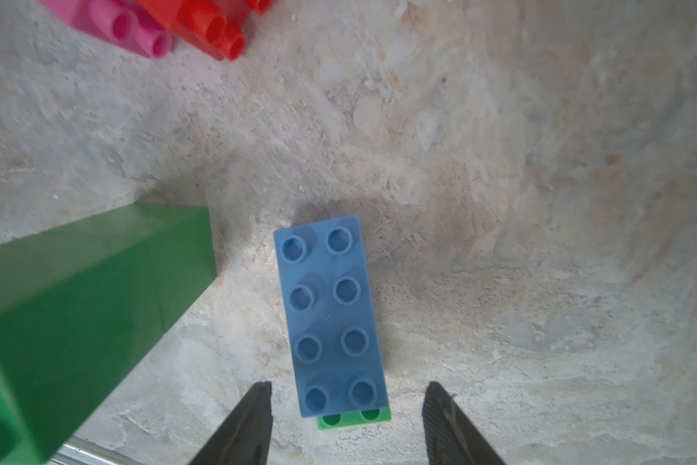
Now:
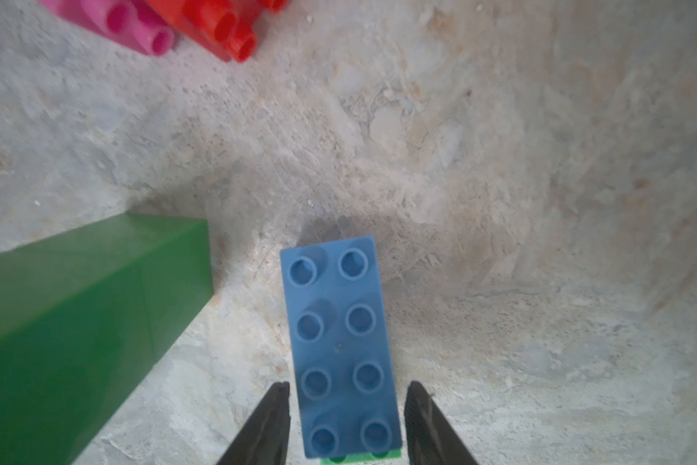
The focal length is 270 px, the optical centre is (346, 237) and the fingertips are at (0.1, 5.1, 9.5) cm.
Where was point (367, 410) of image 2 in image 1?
[355, 373]
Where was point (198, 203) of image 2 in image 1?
[199, 192]
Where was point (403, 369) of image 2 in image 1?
[395, 344]
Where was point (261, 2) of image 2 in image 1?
[249, 5]
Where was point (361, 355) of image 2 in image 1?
[348, 323]
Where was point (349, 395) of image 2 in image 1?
[338, 359]
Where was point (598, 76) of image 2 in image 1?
[565, 59]
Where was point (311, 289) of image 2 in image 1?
[302, 264]
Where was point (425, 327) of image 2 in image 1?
[413, 303]
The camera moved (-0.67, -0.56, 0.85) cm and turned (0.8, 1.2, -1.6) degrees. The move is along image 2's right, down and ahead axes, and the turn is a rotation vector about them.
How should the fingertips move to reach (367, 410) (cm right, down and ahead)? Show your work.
In image 1: (355, 373)
Lens distortion: small
Corrected for the turn = (355, 373) rotated by (-0.8, -1.2, 1.6) degrees = (346, 378)
Parallax in y = 378 − 410 = -32 px
Pixels from centre = 378 − 237 = 141 px
Depth = (focal length × move down − pixels from centre × move ahead) / parallax = (270 × (-0.56) − 141 × 0.85) / (-32) = (-151.2 − 119.85) / (-32) = -271.05 / (-32) = 8.5 cm
Right of the camera ≈ 0.7 cm
Down from the camera ≈ 5.0 cm
Offset = (right, down, depth) − fingertips = (0.7, 5.0, 8.5) − (0.1, 5.1, 9.5) = (0.6, -0.1, -1.0) cm
Between the fingers? yes
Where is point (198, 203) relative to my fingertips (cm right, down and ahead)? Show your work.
In image 1: (199, 192)
Lens distortion: small, but non-square pixels can throw off triangulation
Depth by eye ≈ 10.3 cm
Right of the camera = (x − centre x) × depth / focal length = (198 − 346) × 10.3 / 270 = -5.6 cm
Down from the camera = (y − centre y) × depth / focal length = (203 − 237) × 10.3 / 270 = -1.3 cm
Offset = (right, down, depth) − fingertips = (-5.6, -1.3, 10.3) − (0.1, 5.1, 9.5) = (-5.7, -6.4, 0.8) cm
Between the fingers? no
